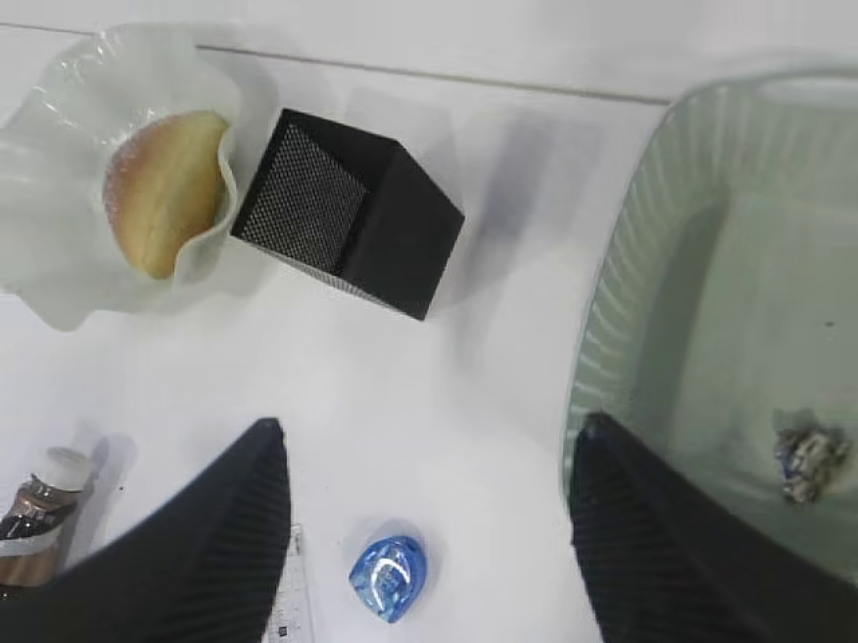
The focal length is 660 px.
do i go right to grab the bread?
No.
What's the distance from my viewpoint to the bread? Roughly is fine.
426 millimetres.
